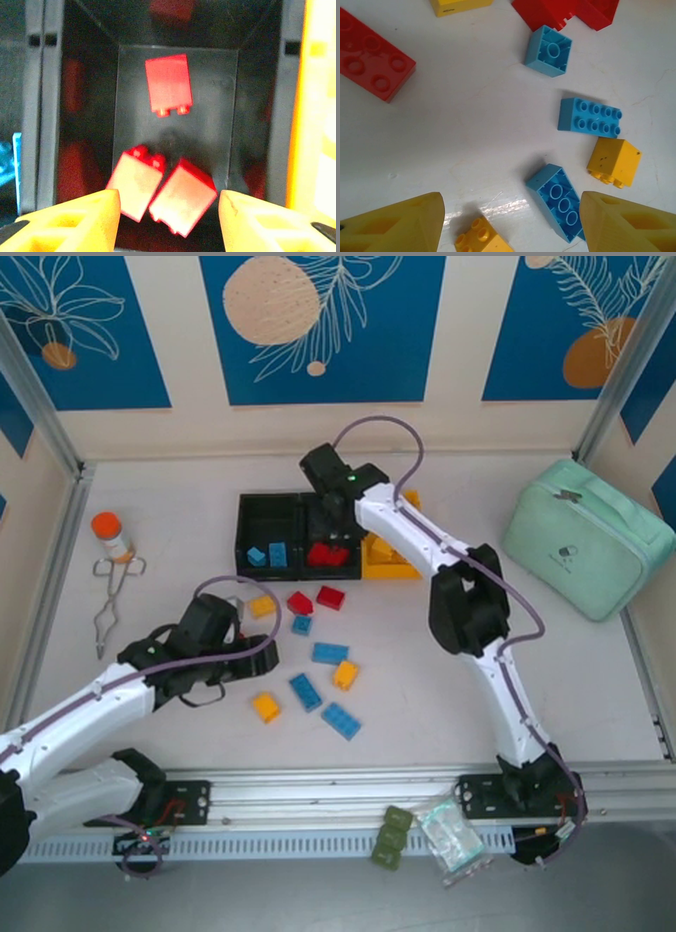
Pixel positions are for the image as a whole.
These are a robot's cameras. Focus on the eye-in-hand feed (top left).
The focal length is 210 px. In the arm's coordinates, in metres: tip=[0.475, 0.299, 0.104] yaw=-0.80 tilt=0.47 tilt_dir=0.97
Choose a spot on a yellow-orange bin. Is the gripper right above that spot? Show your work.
Yellow-orange bin: at (315, 105)
Going straight down, the gripper lands at: (176, 175)
Gap right in the image ~ 0.062 m
Gap up in the image ~ 0.043 m
Image right, in the arm's axes = (cos(yaw), sin(yaw)) = (cos(-0.80), sin(-0.80)) = (0.697, -0.717)
Image up, in the arm's axes = (-sin(yaw), cos(yaw)) = (0.717, 0.697)
Move = gap right * image right + gap up * image up = 0.062 * (0.697, -0.717) + 0.043 * (0.717, 0.697) = (0.074, -0.014) m
Goal = tip + move = (0.475, 0.299) + (0.074, -0.014) = (0.549, 0.285) m
Length of the move = sqrt(0.074**2 + (-0.014)**2) = 0.075 m
Lined up (within 0.02 m)? 0.075 >= 0.02, so no
